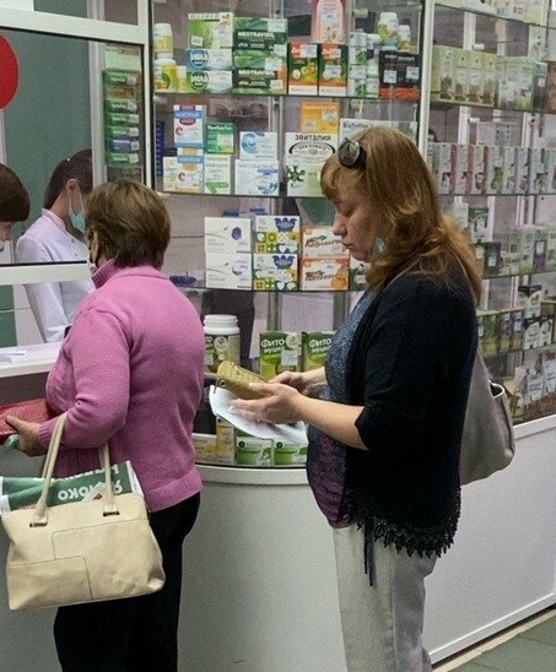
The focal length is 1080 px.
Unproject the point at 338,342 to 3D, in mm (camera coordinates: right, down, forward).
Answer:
(140, 16, 2503)

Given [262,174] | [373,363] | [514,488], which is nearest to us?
[373,363]

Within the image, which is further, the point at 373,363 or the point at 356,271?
the point at 356,271

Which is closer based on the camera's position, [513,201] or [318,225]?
[318,225]

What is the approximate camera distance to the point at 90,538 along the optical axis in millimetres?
2543

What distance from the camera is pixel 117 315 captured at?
265 cm

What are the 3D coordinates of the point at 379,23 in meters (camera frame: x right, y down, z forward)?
(0.32, -0.98, 3.41)

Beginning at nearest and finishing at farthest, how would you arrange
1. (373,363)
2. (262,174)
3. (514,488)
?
(373,363)
(262,174)
(514,488)

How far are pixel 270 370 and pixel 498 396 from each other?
1056mm

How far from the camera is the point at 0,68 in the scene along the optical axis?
10.2 ft

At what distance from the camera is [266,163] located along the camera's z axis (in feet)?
11.1

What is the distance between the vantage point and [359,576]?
249cm

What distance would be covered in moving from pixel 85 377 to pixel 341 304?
116cm

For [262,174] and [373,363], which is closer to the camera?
[373,363]

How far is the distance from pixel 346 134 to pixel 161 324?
3.46 feet

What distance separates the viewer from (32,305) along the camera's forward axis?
139 inches

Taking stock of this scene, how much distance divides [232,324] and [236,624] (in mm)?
965

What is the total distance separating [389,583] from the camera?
246cm

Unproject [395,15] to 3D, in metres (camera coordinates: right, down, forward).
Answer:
(0.37, -1.02, 3.43)

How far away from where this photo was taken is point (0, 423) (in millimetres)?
2753

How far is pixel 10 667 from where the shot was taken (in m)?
3.10

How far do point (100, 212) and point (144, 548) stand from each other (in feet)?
2.82

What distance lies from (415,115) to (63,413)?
1.59 meters
